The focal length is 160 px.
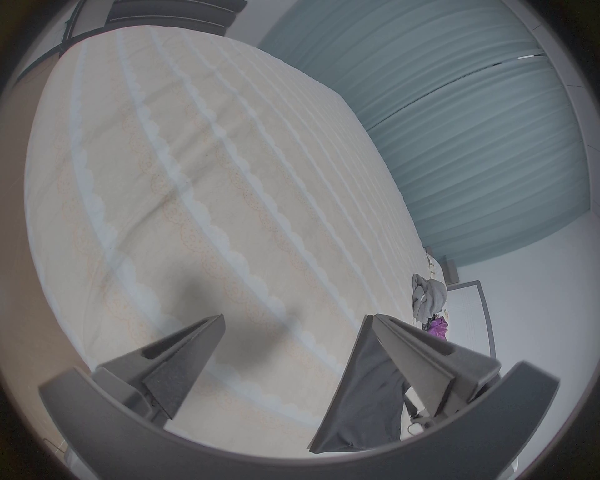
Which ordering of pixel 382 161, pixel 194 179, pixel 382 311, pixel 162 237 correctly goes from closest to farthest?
1. pixel 162 237
2. pixel 194 179
3. pixel 382 311
4. pixel 382 161

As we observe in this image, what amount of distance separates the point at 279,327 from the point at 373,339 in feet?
0.608

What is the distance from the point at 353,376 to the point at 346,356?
3.4 centimetres

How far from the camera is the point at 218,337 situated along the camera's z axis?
0.282ft

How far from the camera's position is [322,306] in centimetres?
19.6

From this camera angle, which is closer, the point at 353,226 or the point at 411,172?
the point at 353,226

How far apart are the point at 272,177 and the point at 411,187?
5.092 feet

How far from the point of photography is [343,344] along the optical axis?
20.2 cm

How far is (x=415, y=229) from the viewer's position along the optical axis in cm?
106.3

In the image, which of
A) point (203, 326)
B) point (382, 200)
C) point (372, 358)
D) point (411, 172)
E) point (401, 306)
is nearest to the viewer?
point (203, 326)

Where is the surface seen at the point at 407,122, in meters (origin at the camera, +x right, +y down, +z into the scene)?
(0.896, -0.970, 0.999)

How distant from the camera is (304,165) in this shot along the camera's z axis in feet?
0.856

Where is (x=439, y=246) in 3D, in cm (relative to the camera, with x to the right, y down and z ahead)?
(146.1, 6.9, 136.3)

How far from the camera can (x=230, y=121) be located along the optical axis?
0.177m

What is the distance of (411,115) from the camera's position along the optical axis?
3.114 feet

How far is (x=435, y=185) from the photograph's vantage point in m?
1.127

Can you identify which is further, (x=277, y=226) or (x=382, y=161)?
(x=382, y=161)

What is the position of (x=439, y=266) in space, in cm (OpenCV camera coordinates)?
(118.0, 22.5, 109.5)

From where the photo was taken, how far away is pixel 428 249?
1435 millimetres

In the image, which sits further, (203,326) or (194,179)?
(194,179)

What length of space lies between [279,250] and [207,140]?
15.0 cm

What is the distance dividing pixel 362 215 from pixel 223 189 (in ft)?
1.031

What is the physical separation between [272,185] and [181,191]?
0.352ft
